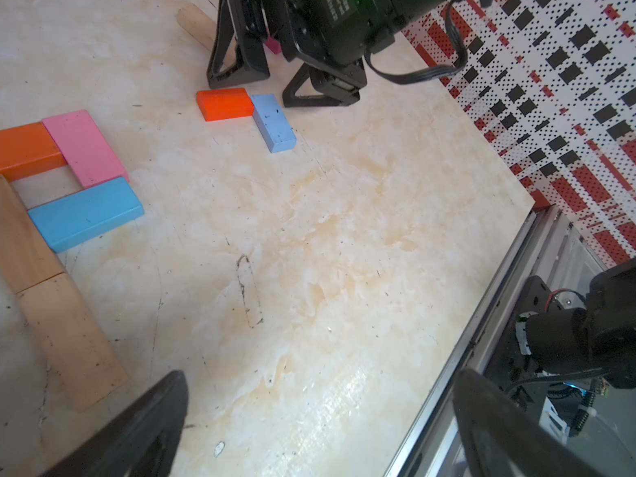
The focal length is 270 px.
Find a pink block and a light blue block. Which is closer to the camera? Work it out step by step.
Pink block: pixel (84, 147), depth ≈ 20.4 cm
Light blue block: pixel (279, 136), depth ≈ 28.5 cm
Depths: 20.4 < 28.5
Answer: pink block
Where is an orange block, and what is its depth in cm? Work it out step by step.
Location: (224, 103)
Edges: (199, 106), (251, 100)
Size in the image = √((251 − 199)² + (106 − 100)²) = 52 px
True size ≈ 5.2 cm
Depth = focal length × true size / size in the image = 270 × 5.2 / 52 = 27.0 cm
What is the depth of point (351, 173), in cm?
32.9
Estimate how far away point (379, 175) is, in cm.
34.7
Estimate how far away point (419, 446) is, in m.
0.243
